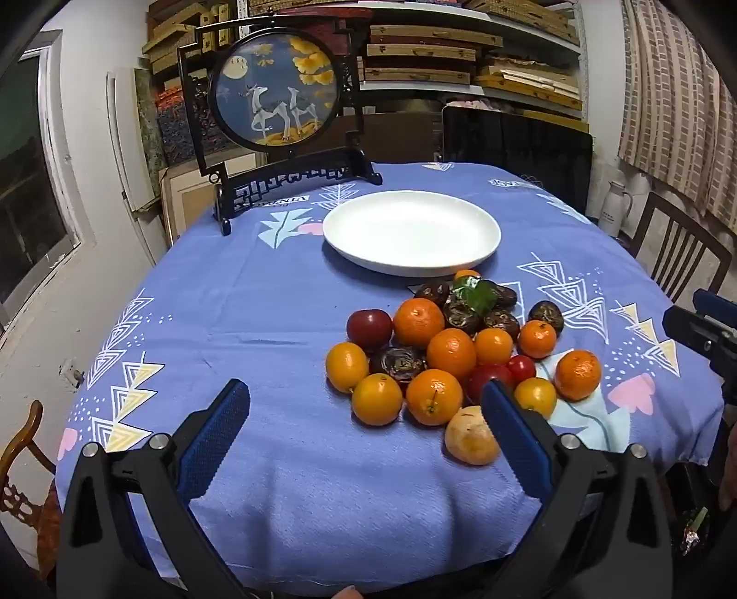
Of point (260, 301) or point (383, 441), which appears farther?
point (260, 301)

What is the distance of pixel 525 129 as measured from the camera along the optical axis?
1101 mm

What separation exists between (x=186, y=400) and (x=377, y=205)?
41.7 centimetres

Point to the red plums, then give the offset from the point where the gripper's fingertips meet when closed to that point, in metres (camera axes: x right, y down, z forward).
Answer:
(370, 331), offset (0.005, -0.011, 0.111)

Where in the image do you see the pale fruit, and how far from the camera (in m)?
(471, 437), 0.156 m

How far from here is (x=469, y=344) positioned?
213 millimetres

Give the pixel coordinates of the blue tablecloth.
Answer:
(258, 314)

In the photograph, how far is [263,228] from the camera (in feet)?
1.609

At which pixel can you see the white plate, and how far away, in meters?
(411, 233), 0.427 meters

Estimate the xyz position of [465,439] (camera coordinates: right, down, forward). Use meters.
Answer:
(0.064, 0.086, 0.157)

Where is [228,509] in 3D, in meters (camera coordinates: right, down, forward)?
(-0.095, 0.143, 0.141)

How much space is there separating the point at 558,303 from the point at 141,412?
0.478m

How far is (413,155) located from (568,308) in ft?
4.100

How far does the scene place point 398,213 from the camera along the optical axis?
474 millimetres

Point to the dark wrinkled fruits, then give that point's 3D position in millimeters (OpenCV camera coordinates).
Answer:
(461, 316), at (91, 12, 256)

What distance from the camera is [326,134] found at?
120.4 centimetres

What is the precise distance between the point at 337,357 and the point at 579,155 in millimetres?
1826

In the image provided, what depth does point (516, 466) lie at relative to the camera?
0.236 feet

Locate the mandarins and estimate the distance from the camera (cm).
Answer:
(418,321), 23.8 cm

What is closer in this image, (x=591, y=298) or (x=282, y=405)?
(x=282, y=405)

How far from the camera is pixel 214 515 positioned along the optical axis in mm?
136

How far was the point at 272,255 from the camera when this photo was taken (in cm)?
41.2

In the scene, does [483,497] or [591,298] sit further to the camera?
[591,298]
